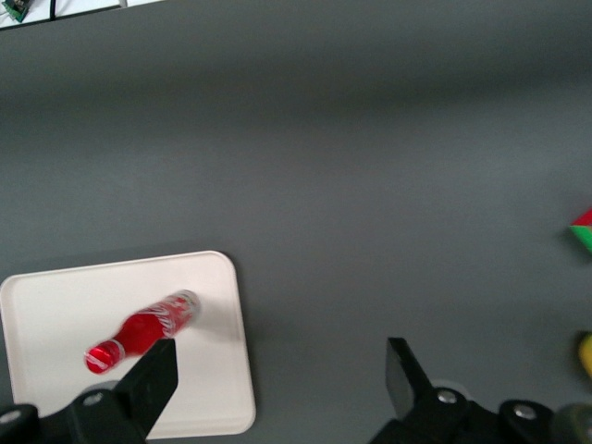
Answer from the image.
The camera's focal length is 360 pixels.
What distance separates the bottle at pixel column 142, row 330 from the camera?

0.393 metres

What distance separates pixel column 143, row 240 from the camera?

0.527 metres

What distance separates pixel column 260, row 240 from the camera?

0.507 metres

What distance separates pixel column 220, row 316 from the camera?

0.515 metres

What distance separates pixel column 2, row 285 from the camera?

0.553 metres

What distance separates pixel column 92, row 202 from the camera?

0.535 metres

